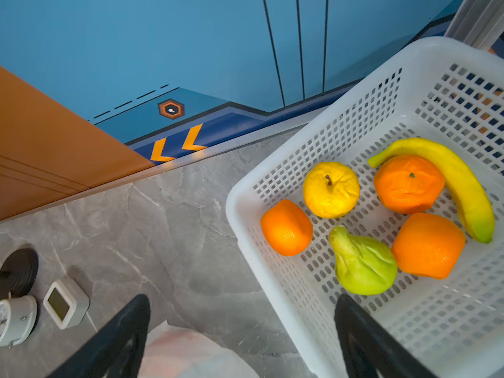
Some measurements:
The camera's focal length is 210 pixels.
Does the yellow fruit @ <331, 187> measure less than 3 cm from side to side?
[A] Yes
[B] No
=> B
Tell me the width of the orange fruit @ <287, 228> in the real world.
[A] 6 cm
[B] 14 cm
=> A
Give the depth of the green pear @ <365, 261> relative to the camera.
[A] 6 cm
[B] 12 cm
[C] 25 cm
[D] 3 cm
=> C
